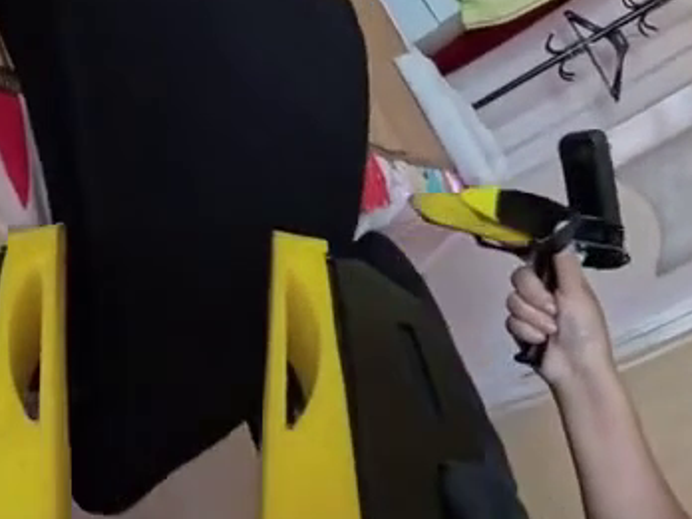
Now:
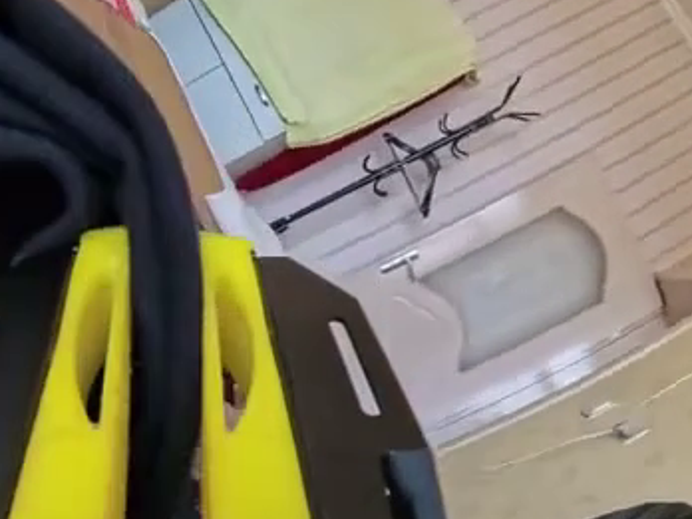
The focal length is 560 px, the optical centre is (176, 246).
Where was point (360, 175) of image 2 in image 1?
[544, 58]
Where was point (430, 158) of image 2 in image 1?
[616, 36]
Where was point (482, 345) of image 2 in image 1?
[680, 245]
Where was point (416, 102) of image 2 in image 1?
out of view
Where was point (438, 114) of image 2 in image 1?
out of view
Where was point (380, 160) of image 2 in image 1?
[564, 40]
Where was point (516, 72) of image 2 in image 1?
out of view
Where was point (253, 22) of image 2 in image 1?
out of view
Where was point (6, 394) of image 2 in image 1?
on the gripper
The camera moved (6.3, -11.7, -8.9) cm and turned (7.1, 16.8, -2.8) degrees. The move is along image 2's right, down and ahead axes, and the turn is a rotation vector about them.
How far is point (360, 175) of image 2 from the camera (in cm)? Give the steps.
In image 1: (544, 58)
Lens distortion: too large to triangulate
Depth ≈ 245.9 cm
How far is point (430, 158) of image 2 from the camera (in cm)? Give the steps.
In image 1: (616, 36)
Lens distortion: too large to triangulate
Depth ≈ 232.5 cm
